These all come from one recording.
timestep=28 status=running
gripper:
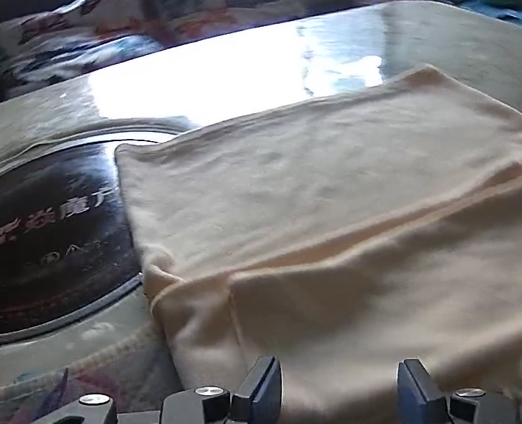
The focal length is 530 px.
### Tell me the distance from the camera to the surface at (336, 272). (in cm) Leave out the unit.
22.4

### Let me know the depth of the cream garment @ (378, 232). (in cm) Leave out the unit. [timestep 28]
26.2

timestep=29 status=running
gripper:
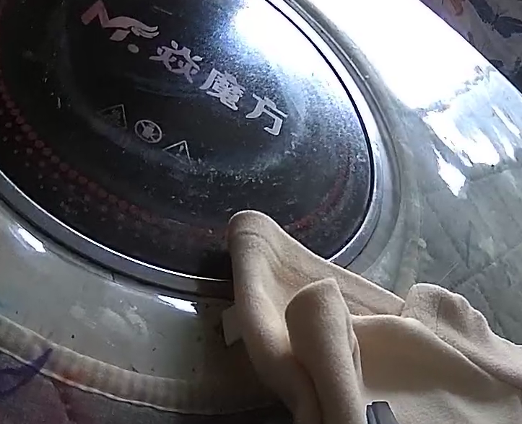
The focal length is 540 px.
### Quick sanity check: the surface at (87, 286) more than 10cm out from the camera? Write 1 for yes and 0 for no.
1

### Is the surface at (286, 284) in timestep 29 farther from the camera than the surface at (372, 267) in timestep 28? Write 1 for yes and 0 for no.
0

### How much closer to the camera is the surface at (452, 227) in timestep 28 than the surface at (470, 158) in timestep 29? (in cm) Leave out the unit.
12.7

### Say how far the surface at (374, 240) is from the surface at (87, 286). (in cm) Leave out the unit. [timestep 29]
14.4

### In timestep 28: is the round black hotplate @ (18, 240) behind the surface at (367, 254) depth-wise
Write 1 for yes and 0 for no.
1

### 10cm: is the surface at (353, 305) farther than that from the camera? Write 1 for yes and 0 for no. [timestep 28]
1

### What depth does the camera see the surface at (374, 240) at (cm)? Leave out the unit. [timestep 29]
25.4

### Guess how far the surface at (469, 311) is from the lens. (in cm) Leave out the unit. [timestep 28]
20.5

